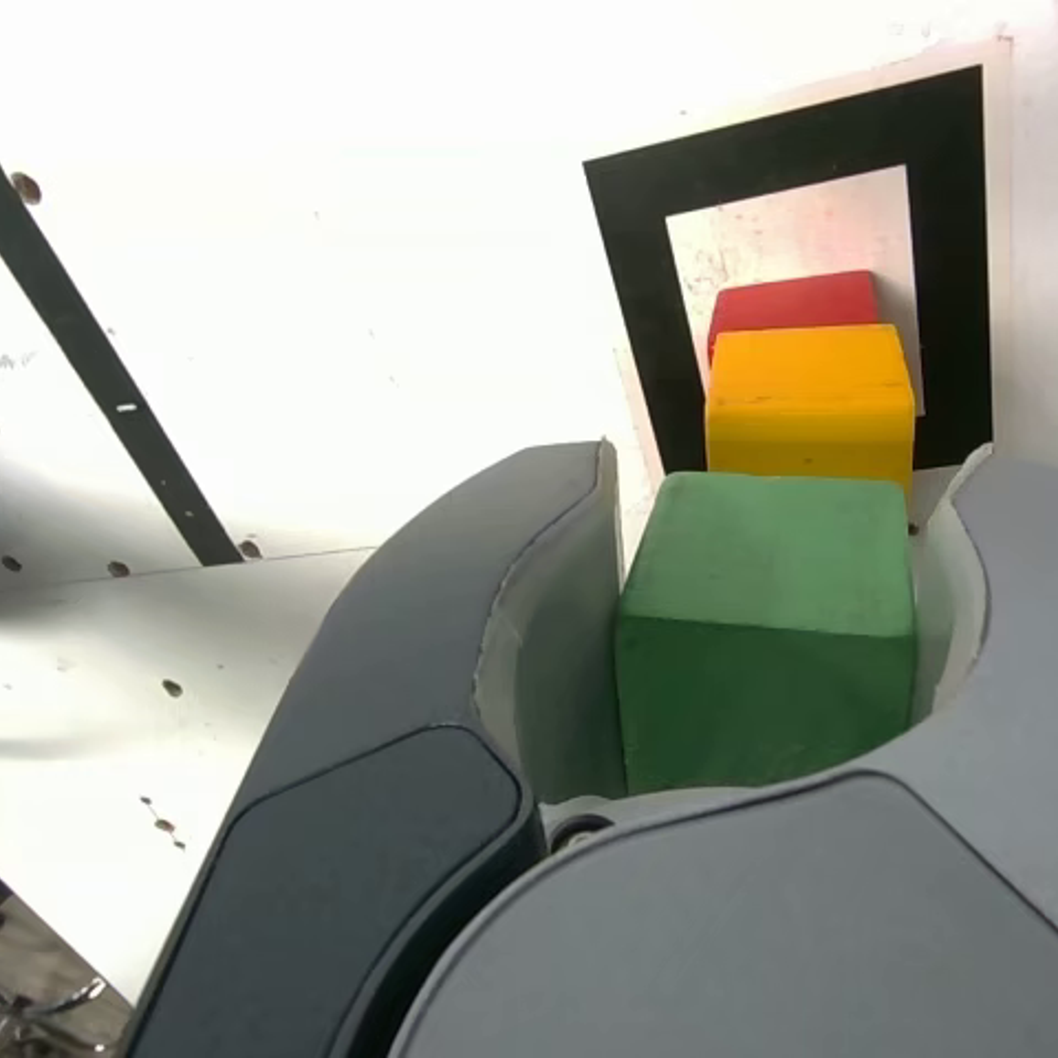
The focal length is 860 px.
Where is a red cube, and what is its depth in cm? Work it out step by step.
Location: (796, 305)
Edge pixels: (710, 322), (879, 290)
Size in pixels = sqrt((879 - 710)^2 + (322 - 290)^2) = 172 px
Real size: about 4.3 cm
Depth = focal length * real size / size in pixels = 860 * 4.3 / 172 = 21.5 cm
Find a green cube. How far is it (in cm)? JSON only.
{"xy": [768, 624], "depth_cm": 10.9}
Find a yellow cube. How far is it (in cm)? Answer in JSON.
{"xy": [810, 404], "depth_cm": 17.2}
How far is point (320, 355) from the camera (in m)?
0.270
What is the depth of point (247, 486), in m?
0.306
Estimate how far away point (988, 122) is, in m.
0.203
